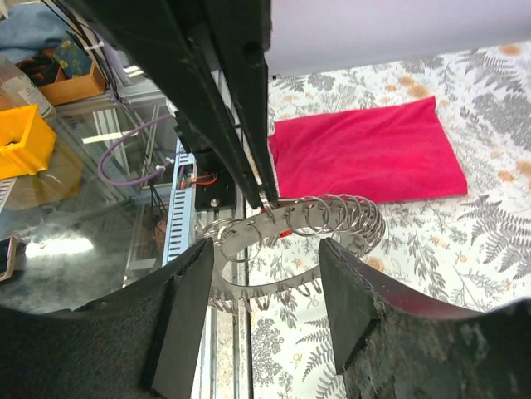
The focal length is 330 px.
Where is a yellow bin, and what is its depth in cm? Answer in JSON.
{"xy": [26, 136], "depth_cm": 60.0}
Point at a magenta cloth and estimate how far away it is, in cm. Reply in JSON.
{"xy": [387, 154], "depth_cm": 54.7}
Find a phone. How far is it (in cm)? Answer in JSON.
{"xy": [8, 244], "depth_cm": 54.2}
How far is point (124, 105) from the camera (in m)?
0.746
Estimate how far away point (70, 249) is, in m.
0.542
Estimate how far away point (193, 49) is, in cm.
11.2
